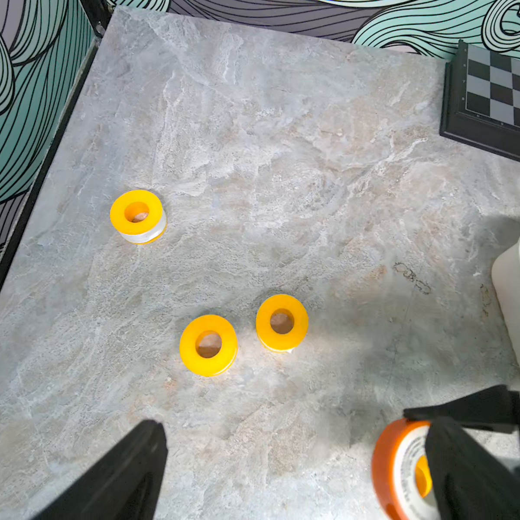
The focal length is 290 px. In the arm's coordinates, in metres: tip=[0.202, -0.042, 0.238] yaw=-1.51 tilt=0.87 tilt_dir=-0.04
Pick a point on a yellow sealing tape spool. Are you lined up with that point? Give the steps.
Yellow sealing tape spool: at (280, 334)
Spot straight below the gripper: (271, 403)
Gap right in the image ≈ 0.006 m
Gap up in the image ≈ 0.066 m
Image right, in the arm's axes = (cos(yaw), sin(yaw)) = (cos(-1.51), sin(-1.51)) = (0.061, -0.998)
Image up, in the arm's axes = (-sin(yaw), cos(yaw)) = (0.998, 0.061)
Move = gap right * image right + gap up * image up = 0.006 * (0.061, -0.998) + 0.066 * (0.998, 0.061) = (0.066, -0.002) m
Target = tip + move = (0.202, -0.042) + (0.066, -0.002) = (0.268, -0.044) m
Length of the move = sqrt(0.066^2 + (-0.002)^2) = 0.066 m
Lined up (within 0.02 m)? 0.066 >= 0.02, so no
